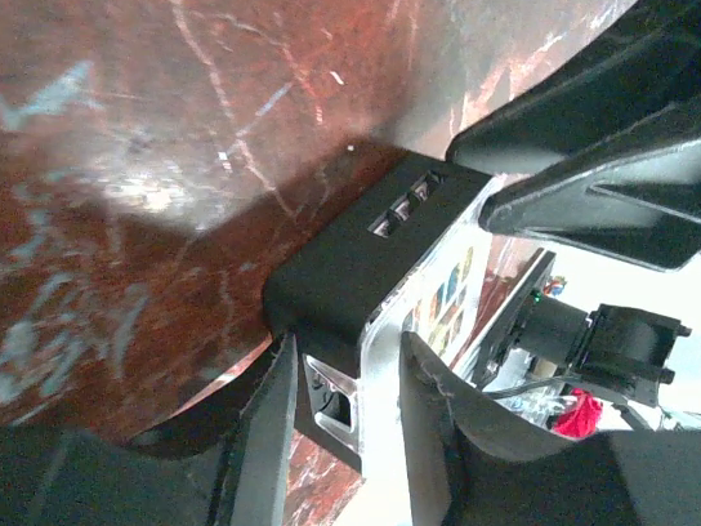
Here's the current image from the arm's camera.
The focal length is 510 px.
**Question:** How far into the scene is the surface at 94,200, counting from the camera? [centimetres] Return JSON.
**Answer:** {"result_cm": 8.9}

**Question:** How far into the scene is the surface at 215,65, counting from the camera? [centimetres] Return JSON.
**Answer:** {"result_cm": 10.0}

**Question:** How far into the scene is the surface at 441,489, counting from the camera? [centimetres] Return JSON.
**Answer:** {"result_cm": 8.1}

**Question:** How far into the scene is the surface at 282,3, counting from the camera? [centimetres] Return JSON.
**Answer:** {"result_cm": 10.9}

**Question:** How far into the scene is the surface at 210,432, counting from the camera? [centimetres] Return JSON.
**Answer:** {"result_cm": 7.8}

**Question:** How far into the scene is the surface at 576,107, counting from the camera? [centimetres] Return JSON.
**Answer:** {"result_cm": 16.6}

